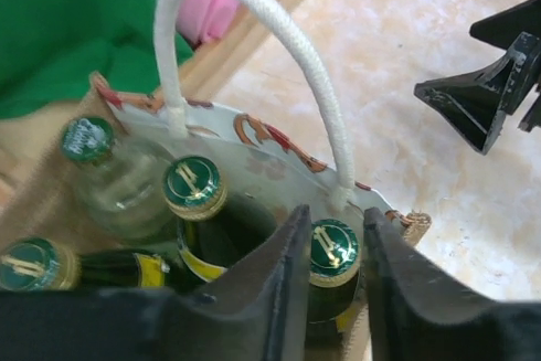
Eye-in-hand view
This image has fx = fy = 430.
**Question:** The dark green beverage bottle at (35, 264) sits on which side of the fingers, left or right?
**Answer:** Left, as far as I can tell.

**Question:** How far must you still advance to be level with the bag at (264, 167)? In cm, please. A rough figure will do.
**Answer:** 10 centimetres from the fingertips.

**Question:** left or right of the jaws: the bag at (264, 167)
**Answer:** Left, judging by the image.

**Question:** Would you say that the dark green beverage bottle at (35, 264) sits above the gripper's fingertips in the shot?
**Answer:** No.

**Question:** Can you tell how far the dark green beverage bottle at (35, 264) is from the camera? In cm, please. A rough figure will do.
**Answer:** 17 centimetres from the camera.

